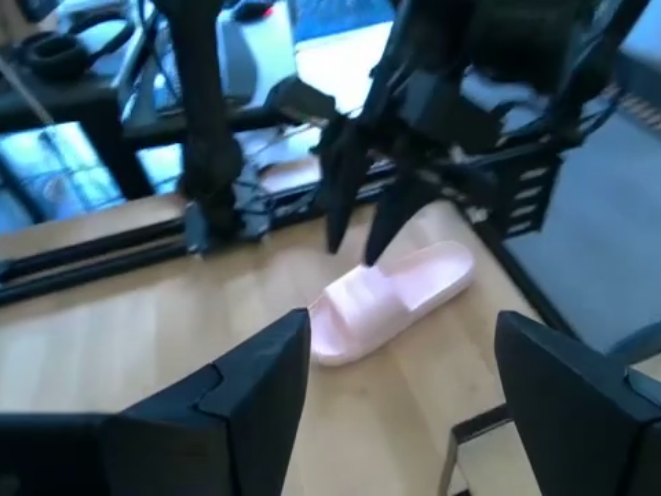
distance camera to the point at (548, 57) = 11.0 inches.
distance from camera to the point at (515, 460) = 11.8 inches.
shallower of the point at (33, 248) and the point at (583, 240) = The point at (33, 248).
distance from camera to the point at (428, 476) = 17.2 inches.
Euclidean distance the point at (428, 476) to the point at (471, 181) = 11.8 inches.
estimated 3D distance, the point at (479, 117) to the point at (515, 460) = 9.3 inches.
depth offset the point at (471, 181) relative to the point at (479, 117) = 2.5 inches.
